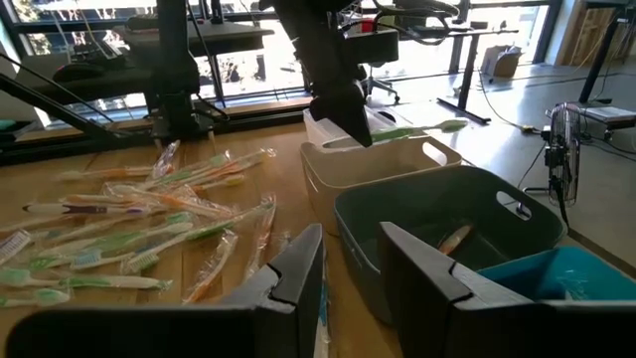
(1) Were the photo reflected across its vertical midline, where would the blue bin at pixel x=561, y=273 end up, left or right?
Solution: left
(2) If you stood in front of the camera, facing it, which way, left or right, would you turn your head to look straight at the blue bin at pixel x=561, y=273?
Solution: left
